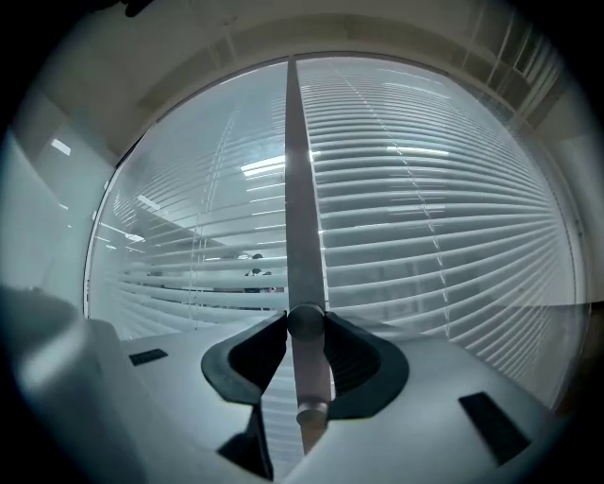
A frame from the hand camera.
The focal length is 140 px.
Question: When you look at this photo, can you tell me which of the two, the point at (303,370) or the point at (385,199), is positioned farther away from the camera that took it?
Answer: point at (385,199)

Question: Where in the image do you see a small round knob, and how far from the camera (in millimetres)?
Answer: (305,321), 106 millimeters

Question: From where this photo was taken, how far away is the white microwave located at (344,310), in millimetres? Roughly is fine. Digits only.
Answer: white microwave not visible

